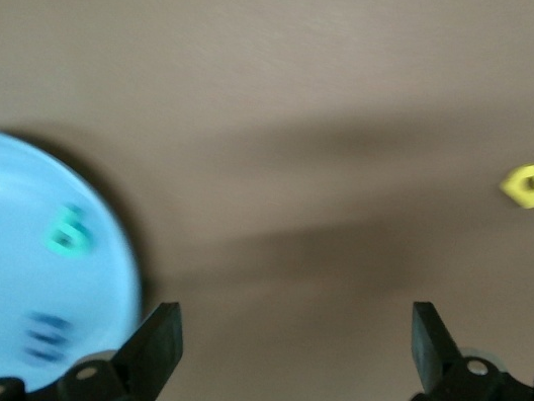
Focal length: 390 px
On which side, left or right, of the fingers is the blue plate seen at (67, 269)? left
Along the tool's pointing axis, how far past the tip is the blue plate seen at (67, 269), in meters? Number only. 0.099
